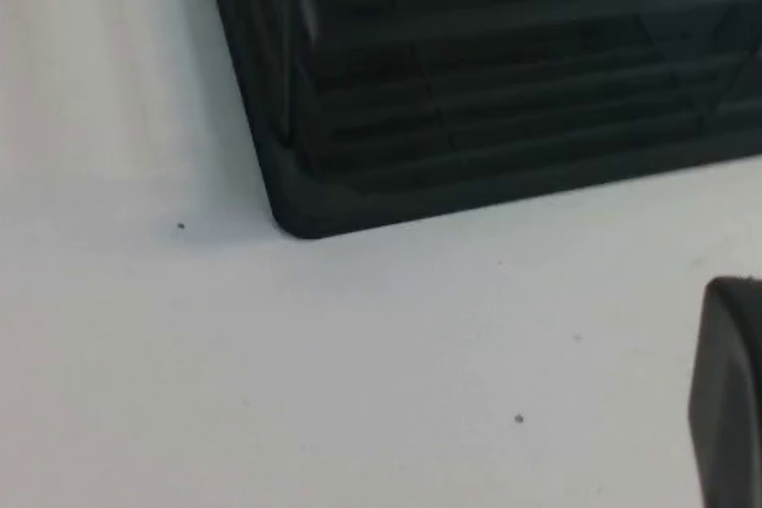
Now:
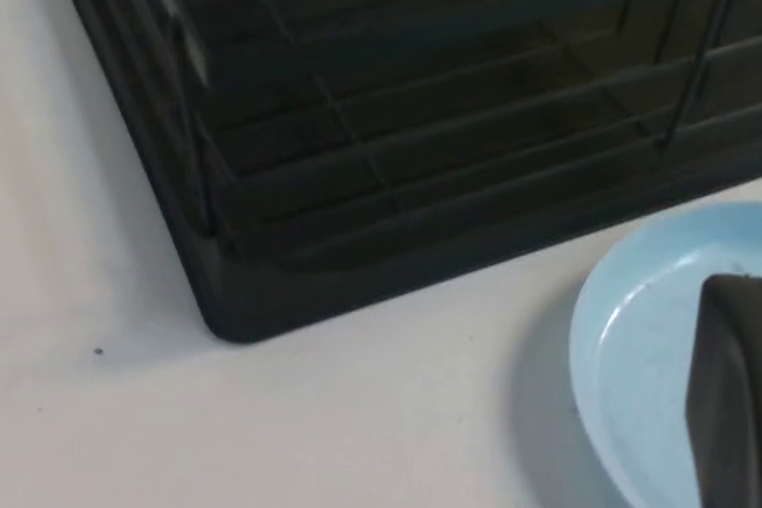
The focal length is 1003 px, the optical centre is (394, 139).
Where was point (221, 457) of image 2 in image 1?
[275, 335]
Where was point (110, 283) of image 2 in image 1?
[195, 164]
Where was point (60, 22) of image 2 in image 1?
out of view
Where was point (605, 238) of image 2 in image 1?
[633, 197]
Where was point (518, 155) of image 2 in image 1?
[570, 108]
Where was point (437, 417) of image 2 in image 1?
[459, 333]
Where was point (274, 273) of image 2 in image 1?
[340, 187]
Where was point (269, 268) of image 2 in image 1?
[336, 182]
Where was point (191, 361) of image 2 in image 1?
[258, 247]
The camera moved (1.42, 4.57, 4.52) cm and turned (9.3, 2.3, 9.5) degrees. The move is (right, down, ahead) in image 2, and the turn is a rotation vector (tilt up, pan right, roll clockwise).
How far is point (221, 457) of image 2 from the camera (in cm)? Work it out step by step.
In image 1: (275, 335)
Lens distortion: small
With the camera's turn undone = (275, 335) rotated by (-9.3, -2.3, -9.5) degrees = (277, 534)
Shift in y = 534 - 457 = 77 px
Pixels from centre = 534 - 139 = 395 px
Depth = (focal length * move down - pixels from centre * move ahead) / shift = (1003 * 4.57 - 395 * 4.52) / 77 = (4583.71 - 1785.4) / 77 = 2798.31 / 77 = 36.3 cm
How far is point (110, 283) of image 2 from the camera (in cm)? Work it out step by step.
In image 1: (195, 164)
Lens distortion: small
With the camera's turn undone = (195, 164) rotated by (-9.3, -2.3, -9.5) degrees = (169, 366)
Shift in y = 366 - 283 = 83 px
Pixels from centre = 366 - 139 = 227 px
Depth = (focal length * move down - pixels from centre * move ahead) / shift = (1003 * 4.57 - 227 * 4.52) / 83 = (4583.71 - 1026.04) / 83 = 3557.67 / 83 = 42.9 cm
